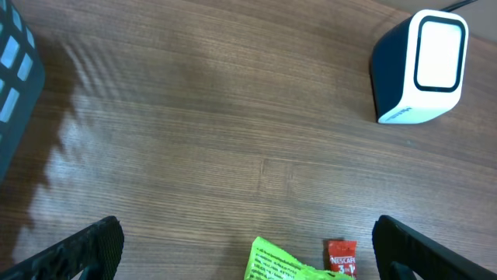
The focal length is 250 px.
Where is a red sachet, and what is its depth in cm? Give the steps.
Position in the image: (340, 248)
Endpoints: (330, 259), (355, 259)
Span in the image = 355 - 330 = 25 px
Actual span ≈ 3.0 cm
Depth = focal length * actual span / span in the image = 250 * 3.0 / 25 = 30.0 cm
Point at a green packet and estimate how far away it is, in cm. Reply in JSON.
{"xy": [273, 264], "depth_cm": 24.6}
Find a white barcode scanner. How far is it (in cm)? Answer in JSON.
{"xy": [418, 58], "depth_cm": 29.0}
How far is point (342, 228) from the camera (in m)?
0.302
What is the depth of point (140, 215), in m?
0.250
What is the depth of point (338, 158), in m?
0.321
